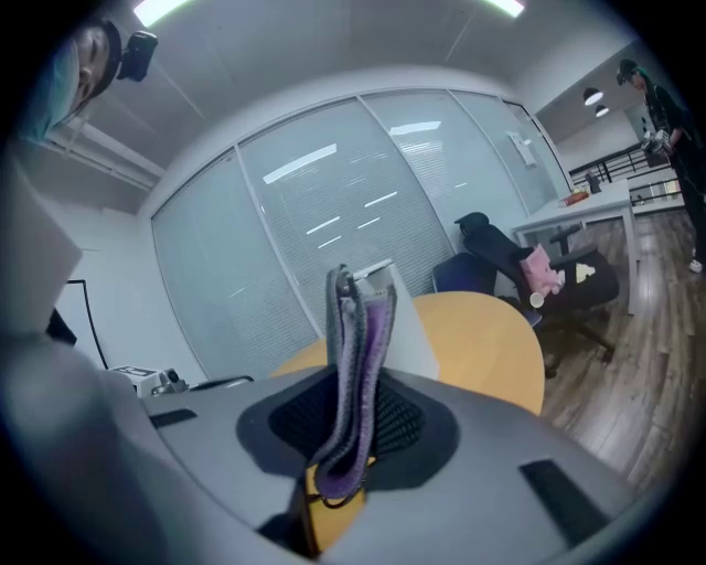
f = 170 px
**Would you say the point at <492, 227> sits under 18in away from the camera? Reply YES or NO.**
NO

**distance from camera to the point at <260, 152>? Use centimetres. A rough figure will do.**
97cm

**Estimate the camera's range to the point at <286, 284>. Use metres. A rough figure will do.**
1.01m

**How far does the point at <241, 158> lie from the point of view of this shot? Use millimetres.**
958mm

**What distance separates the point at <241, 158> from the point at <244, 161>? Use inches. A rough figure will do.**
2in

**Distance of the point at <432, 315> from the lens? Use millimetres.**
577mm

